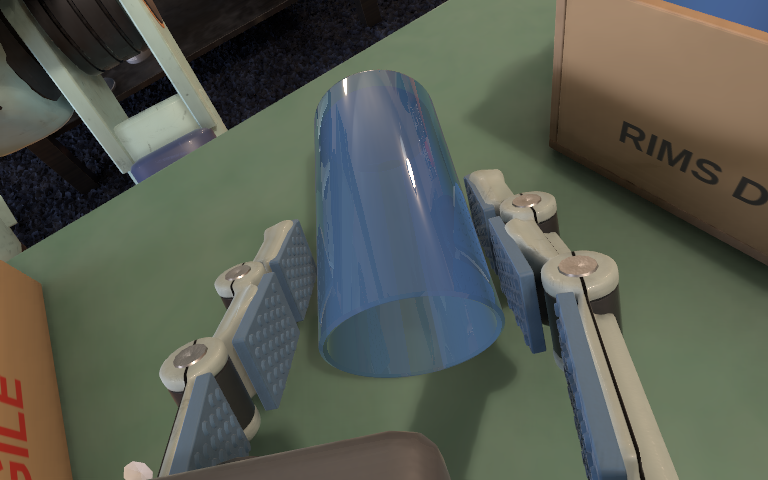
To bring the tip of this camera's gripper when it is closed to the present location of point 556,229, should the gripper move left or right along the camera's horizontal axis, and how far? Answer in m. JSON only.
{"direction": "right", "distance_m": 0.048}

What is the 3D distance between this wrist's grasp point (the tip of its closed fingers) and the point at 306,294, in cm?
3.3

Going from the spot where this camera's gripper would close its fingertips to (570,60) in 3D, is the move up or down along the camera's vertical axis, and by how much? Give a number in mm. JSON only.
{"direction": "up", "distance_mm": 66}

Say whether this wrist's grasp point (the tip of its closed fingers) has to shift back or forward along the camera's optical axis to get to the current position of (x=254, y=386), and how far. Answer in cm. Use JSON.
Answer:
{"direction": "back", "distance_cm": 4.2}

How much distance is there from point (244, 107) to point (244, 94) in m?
0.060

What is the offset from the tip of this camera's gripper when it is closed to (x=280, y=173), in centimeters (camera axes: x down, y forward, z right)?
(-3.7, 7.8, -5.3)

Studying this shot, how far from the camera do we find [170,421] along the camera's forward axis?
0.192 metres

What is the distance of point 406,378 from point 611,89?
0.122 m

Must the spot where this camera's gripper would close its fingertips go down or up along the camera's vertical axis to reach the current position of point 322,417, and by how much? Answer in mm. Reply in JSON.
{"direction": "down", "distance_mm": 60}

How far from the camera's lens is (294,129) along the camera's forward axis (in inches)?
10.48

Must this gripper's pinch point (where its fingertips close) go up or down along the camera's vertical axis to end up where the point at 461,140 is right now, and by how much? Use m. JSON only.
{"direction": "up", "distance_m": 0.050}

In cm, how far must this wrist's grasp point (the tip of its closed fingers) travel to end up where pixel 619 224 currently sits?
9.1

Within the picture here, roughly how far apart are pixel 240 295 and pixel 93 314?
12.4 centimetres

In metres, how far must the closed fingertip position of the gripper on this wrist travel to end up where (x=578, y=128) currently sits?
0.092

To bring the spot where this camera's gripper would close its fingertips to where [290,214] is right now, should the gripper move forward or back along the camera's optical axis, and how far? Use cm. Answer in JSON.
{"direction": "forward", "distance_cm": 6.2}

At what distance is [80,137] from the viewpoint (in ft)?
5.488

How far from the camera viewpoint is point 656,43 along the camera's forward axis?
0.481 feet

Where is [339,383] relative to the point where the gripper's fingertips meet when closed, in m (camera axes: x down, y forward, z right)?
(0.049, 0.012, -0.018)

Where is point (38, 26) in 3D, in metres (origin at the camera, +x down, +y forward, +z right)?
(-0.178, 0.420, -0.289)

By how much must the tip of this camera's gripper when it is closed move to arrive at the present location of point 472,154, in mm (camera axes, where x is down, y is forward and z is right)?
(-42, 56, 39)
